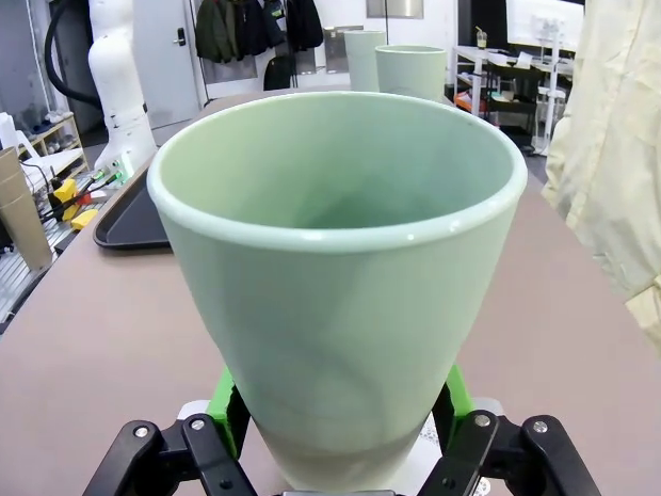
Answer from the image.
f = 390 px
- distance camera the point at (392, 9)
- Roughly 3.50 m
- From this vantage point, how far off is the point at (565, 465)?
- Roughly 0.07 m
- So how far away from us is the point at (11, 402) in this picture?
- Roughly 0.22 m
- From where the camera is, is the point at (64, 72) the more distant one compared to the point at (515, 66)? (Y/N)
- Y
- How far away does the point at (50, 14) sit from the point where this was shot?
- Roughly 3.18 m
